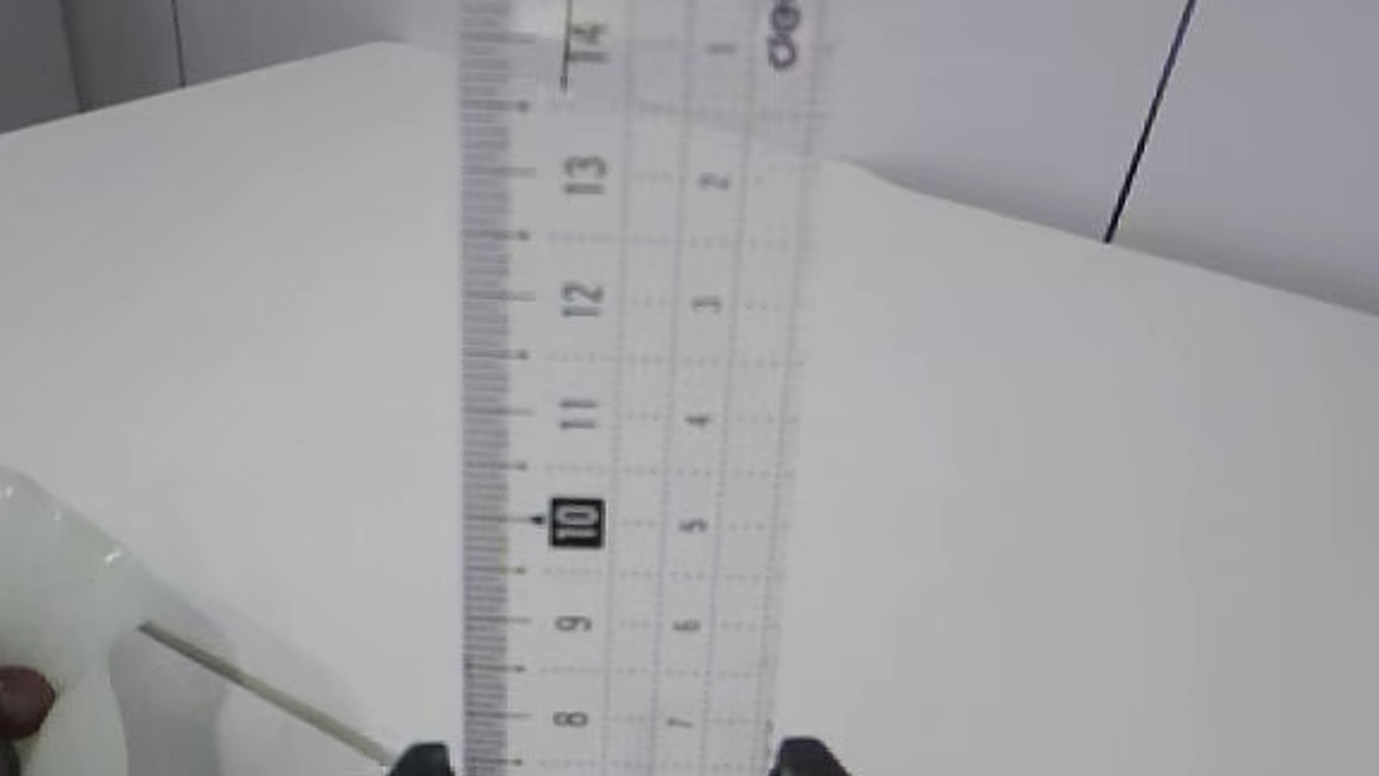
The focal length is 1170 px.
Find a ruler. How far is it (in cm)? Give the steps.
Location: (638, 130)
Edges: (465, 573), (781, 573)
Span in pixels = 781 - 465 = 316 px
Actual span ≈ 2.8 cm
Distance from the camera = focal length * actual span / span in pixels = 1170 * 2.8 / 316 = 10.4 cm
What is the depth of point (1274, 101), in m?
0.648
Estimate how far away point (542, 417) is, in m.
0.101
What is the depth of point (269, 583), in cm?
38.6
